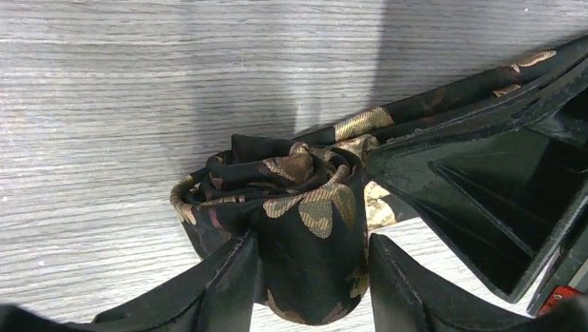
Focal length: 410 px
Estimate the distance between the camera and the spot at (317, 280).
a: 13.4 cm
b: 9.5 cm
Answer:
a
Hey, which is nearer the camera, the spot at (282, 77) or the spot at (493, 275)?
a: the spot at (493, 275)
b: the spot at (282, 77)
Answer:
a
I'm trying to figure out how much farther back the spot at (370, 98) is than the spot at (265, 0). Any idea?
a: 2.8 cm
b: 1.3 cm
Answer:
a
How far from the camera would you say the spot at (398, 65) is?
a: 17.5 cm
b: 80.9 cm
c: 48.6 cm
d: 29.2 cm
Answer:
a
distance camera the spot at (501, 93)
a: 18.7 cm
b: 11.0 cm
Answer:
a
